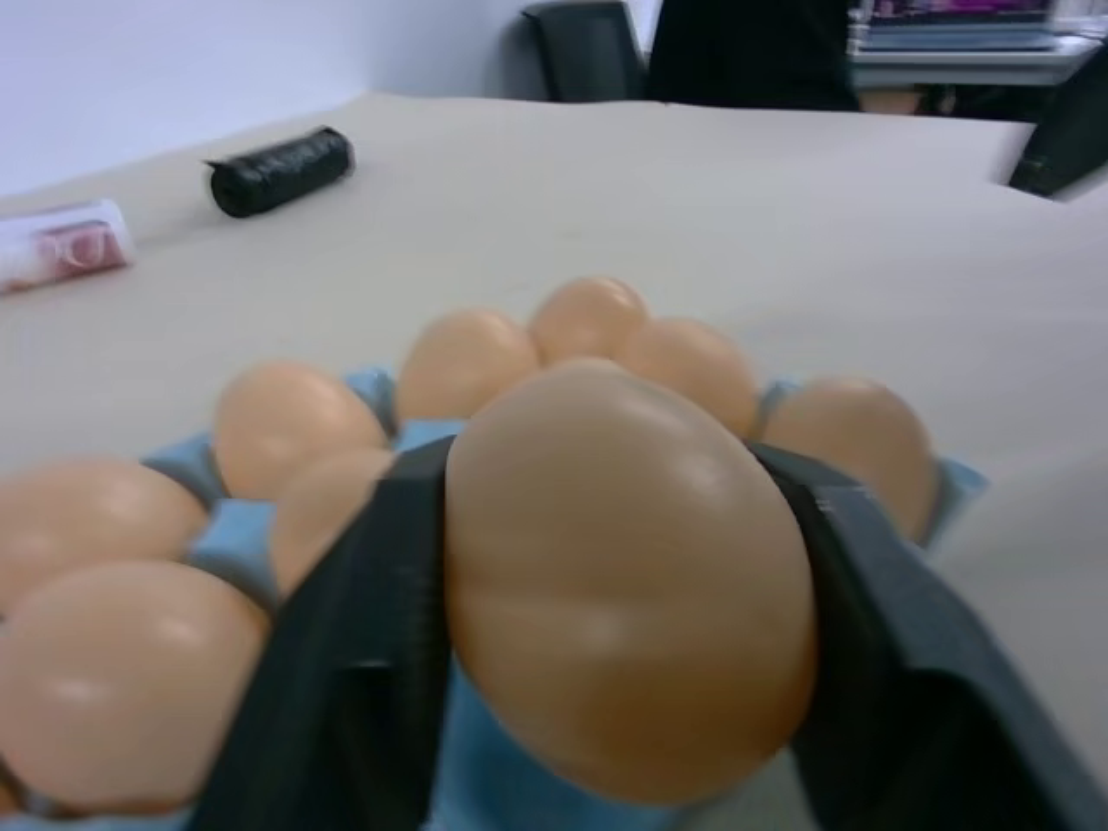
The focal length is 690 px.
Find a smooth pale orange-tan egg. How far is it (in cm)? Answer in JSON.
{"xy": [295, 407], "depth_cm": 15.4}
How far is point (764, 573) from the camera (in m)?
0.07
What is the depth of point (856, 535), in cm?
6.8
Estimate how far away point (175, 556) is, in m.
0.15
